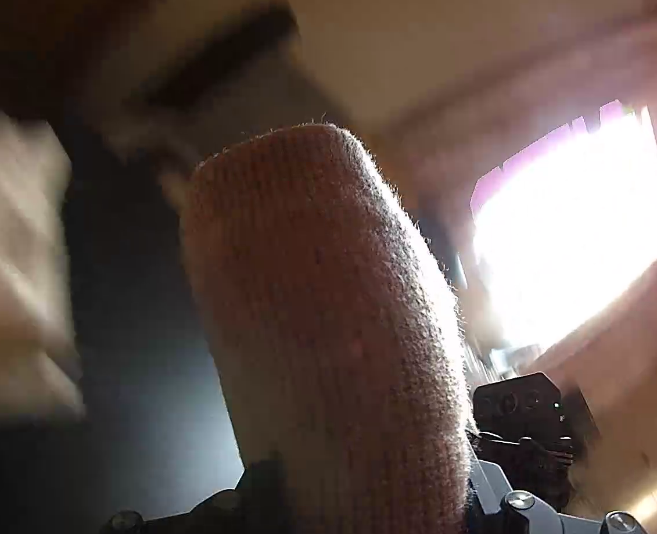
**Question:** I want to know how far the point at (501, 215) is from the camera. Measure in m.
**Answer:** That's 1.45 m.

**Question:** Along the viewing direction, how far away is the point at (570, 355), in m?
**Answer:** I'd estimate 1.76 m.

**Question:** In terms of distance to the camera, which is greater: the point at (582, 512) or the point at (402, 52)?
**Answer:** Farther: the point at (582, 512)

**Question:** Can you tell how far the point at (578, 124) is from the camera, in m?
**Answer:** About 1.20 m from the camera.

